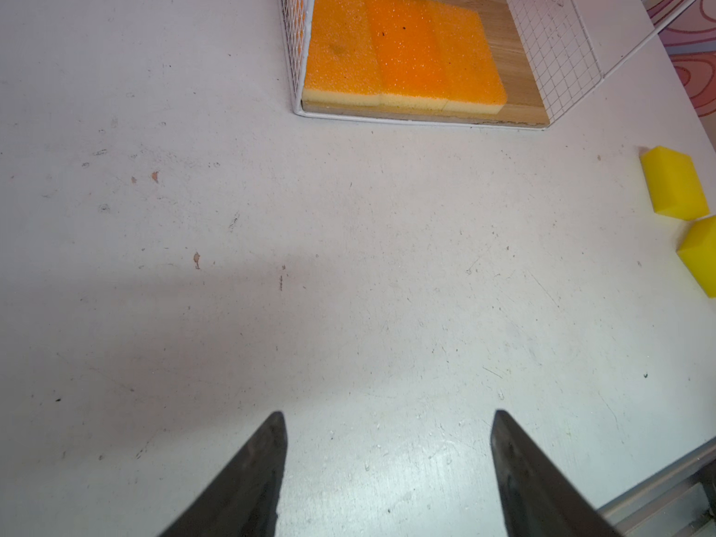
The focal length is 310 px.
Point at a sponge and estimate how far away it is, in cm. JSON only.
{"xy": [668, 168], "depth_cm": 41.4}
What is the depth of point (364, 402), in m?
0.224
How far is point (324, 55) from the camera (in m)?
0.257
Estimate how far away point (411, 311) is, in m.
0.256
